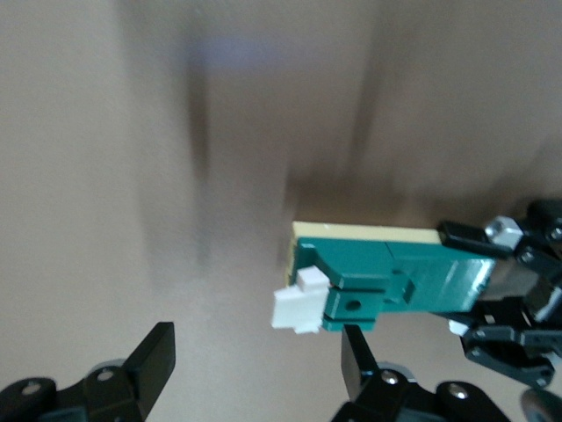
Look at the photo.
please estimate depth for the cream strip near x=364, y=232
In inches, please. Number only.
7.9

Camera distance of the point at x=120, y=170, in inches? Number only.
7.0

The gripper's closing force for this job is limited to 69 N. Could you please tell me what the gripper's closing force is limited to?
The closing force is limited to 69 N.

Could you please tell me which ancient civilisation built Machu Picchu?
The Inca

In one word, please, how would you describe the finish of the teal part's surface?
Glossy

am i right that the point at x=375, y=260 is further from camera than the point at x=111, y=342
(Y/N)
N

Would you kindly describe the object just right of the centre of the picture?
It is a teal, block-like item with a cream edge and a white piece attached.

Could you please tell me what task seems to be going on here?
Black robotic grippers seem to be handling or holding an object above a plain surface.

